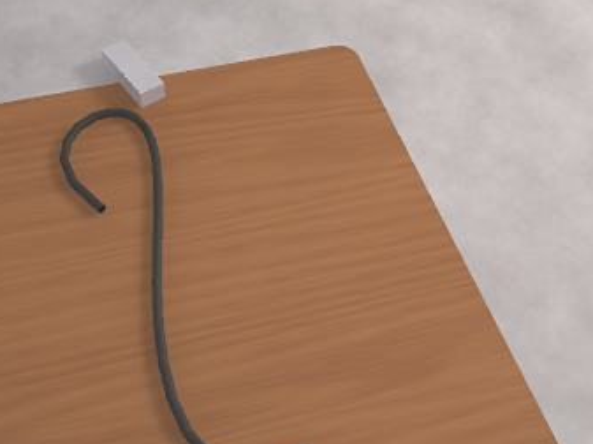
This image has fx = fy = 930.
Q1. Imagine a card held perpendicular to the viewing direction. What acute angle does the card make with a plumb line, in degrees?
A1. 52

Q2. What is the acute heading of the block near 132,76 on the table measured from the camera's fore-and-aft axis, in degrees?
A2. 42

